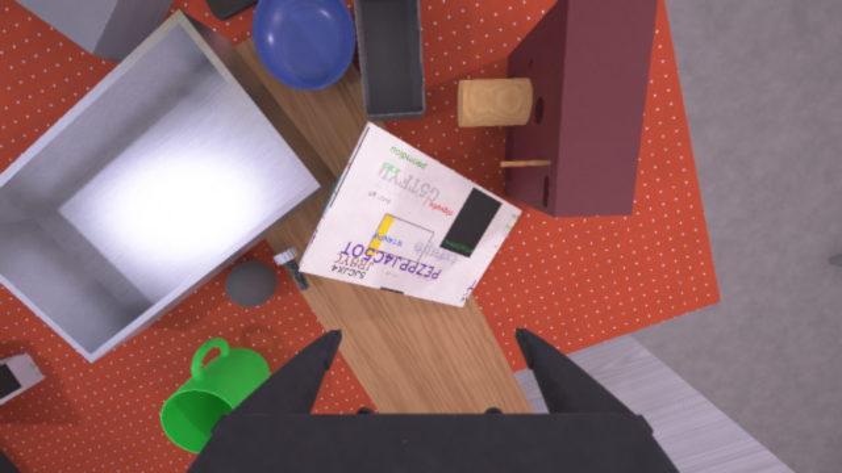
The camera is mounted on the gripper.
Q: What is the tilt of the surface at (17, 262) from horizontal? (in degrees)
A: 90
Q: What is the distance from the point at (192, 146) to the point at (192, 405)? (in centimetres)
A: 33
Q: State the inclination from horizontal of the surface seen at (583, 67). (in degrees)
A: 0
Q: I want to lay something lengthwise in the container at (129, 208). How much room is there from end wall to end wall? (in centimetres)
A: 32
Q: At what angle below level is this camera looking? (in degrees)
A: 76
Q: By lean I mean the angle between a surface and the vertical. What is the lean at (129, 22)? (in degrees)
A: 0
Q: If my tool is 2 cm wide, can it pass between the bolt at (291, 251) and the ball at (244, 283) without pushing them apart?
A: no
